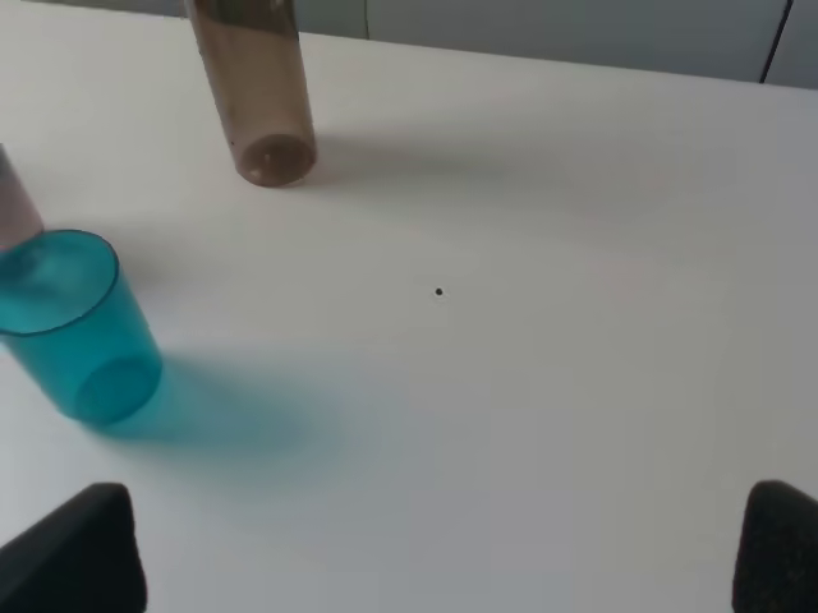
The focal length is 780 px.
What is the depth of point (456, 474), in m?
0.410
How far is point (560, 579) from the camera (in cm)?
37.4
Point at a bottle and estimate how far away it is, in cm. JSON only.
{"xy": [258, 95], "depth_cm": 50.4}
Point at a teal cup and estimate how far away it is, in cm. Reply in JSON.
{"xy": [72, 327], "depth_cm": 37.0}
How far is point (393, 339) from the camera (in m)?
0.467
